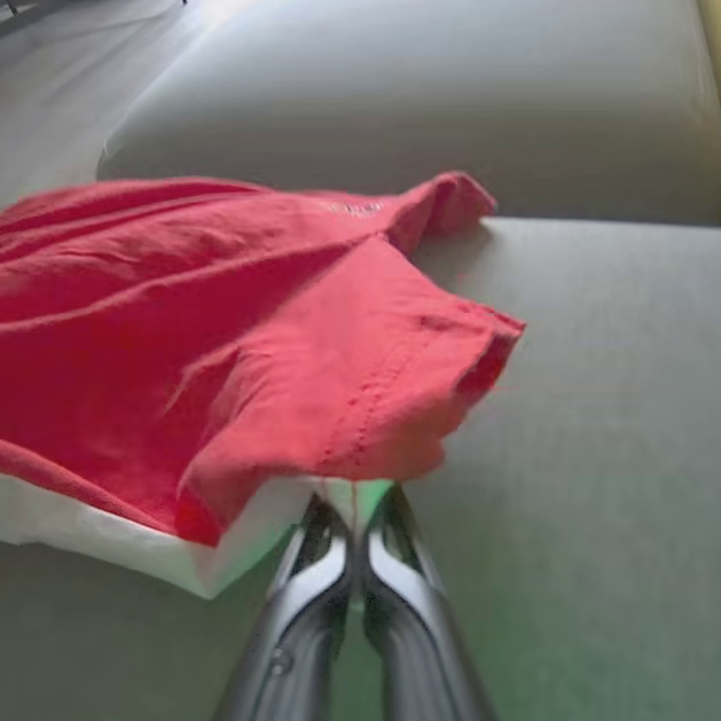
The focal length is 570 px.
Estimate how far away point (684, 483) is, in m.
0.18
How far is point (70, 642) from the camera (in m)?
0.18
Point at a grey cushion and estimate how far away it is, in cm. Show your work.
Position in the image: (379, 84)
Opposite edges: (159, 80), (719, 104)
Size in pixels = √((719 − 159)² + (104 − 80)²) = 561 px
Physical size ≈ 50.9 cm
Distance from the camera = focal length × physical size / size in pixels = 570 × 50.9 / 561 = 51.7 cm
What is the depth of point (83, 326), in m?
0.20
